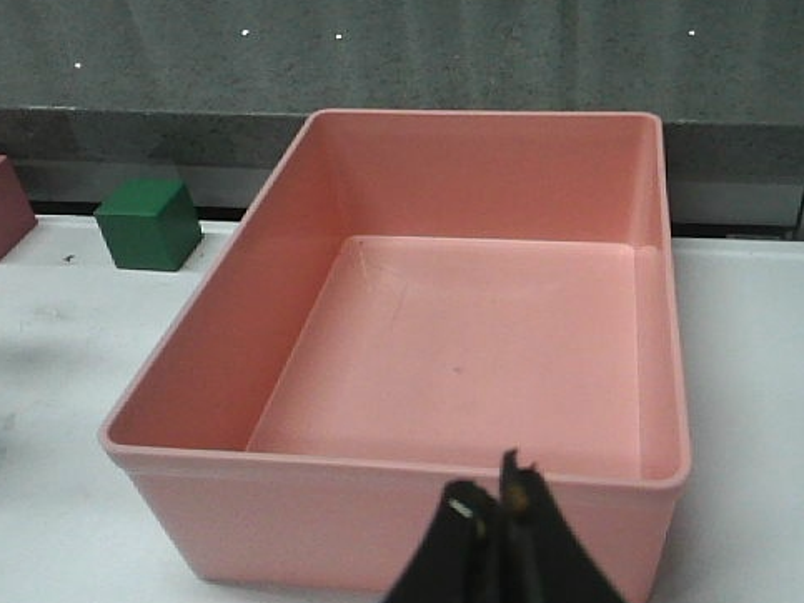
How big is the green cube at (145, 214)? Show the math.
Physical span ≈ 7.1 cm
Opposite edges: (132, 181), (168, 271)
Apparent span = sqrt((168 - 132)^2 + (271 - 181)^2) = 97 px
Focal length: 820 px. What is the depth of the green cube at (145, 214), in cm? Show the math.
Depth = focal length * physical span / apparent span = 820 * 7.1 / 97 = 60.0 cm
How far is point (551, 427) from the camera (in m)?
0.47
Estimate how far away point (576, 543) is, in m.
0.09
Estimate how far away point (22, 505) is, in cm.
44.7
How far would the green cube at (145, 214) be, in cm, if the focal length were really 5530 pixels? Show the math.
Depth = focal length * physical span / apparent span = 5530 * 7.1 / 97 = 404.8 cm
